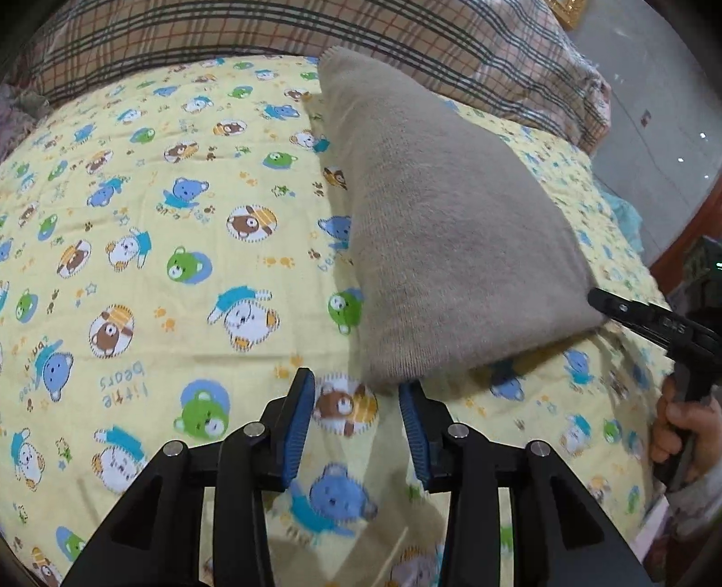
How far from the yellow bear-print bedsheet at 157,271 is the folded beige knit garment at 448,234?
A: 576 mm B: 285 mm C: 141 mm D: 1166 mm
C: 141 mm
What's the z-distance of the yellow bear-print bedsheet at 157,271 from the camera?
A: 114 mm B: 70 mm
A: 114 mm
how far between the spot at 400,229 and the spot at 189,220
A: 199 mm B: 117 mm C: 69 mm
B: 117 mm
What is the distance between the camera and the spot at 145,458?
A: 325 mm B: 150 mm C: 69 mm D: 32 mm
C: 69 mm
I need to know if the folded beige knit garment at 448,234 is closer than 50 mm to the camera.
A: No B: Yes
A: No
Which of these is closer to the viewer: the spot at 422,399 or the spot at 168,259?
A: the spot at 422,399 B: the spot at 168,259
A: the spot at 422,399
